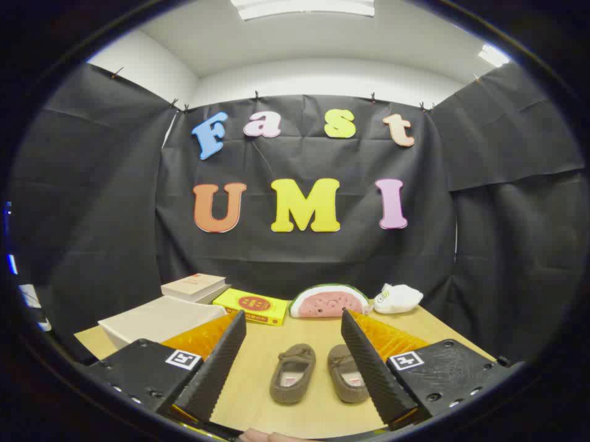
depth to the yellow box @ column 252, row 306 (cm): 66
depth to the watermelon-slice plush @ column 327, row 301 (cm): 66
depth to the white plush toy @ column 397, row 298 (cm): 62
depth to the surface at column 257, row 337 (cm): 52
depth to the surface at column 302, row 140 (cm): 108
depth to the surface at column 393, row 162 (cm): 102
